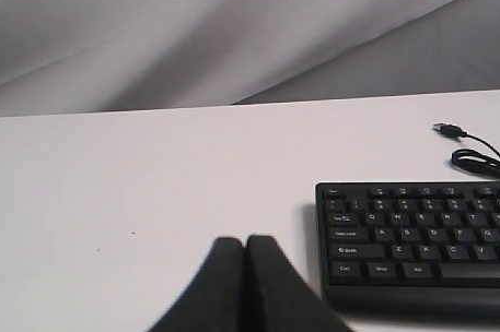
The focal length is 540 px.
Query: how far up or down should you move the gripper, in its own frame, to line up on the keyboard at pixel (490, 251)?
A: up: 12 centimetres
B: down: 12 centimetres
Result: B
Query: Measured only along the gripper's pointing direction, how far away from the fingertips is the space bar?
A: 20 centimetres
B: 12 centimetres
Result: A
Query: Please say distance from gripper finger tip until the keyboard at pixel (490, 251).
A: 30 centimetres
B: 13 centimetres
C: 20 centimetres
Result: A
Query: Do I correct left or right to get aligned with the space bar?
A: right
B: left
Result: A
